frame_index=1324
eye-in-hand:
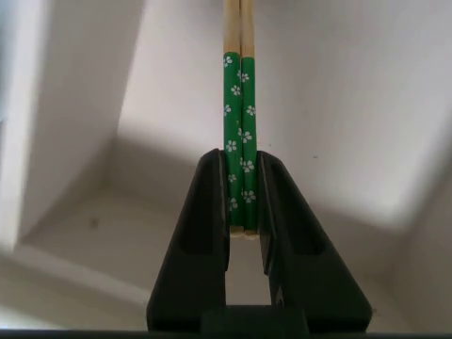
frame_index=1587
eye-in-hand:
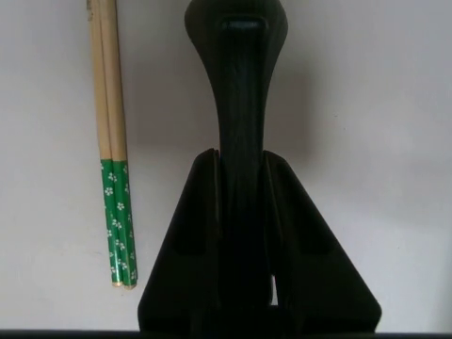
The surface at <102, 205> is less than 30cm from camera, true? Yep.
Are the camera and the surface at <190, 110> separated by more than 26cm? Nope.
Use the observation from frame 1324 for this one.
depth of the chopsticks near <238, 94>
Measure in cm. About 14.5cm.
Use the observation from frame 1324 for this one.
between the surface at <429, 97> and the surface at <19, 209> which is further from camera The surface at <429, 97>.
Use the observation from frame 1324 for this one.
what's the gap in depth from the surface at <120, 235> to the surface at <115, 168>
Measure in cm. About 5.2cm.
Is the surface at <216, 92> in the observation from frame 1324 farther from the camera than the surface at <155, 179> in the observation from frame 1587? Yep.
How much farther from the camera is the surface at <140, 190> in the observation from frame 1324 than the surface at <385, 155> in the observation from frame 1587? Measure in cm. 15.6cm.
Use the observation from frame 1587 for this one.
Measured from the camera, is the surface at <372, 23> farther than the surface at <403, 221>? Nope.
